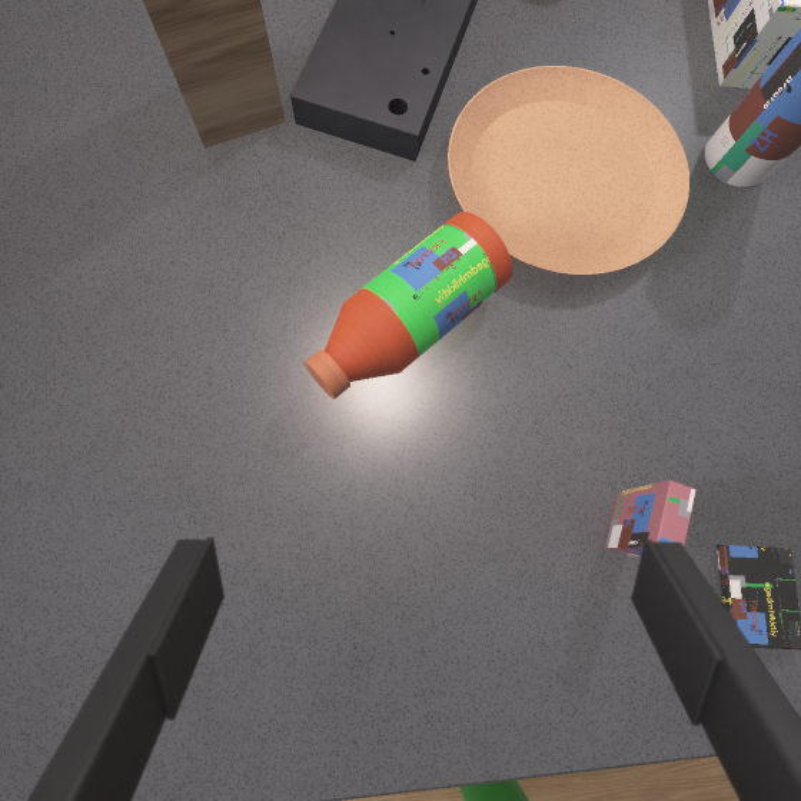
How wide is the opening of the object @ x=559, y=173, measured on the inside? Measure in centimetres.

18 cm

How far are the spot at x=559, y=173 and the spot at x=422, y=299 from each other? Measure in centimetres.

18 cm

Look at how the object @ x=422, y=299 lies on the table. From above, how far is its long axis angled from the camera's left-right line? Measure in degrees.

42 deg

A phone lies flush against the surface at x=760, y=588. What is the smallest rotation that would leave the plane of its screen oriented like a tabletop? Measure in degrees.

0 deg

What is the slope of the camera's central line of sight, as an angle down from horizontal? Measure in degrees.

75 deg

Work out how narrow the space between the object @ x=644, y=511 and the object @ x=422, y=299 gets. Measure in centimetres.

15 cm

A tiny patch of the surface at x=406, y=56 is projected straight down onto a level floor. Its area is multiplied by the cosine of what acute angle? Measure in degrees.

0 deg

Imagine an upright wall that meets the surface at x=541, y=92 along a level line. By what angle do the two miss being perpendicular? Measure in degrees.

36 deg

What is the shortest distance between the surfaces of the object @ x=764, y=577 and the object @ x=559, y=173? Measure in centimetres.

19 cm

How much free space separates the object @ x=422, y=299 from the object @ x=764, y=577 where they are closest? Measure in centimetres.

22 cm

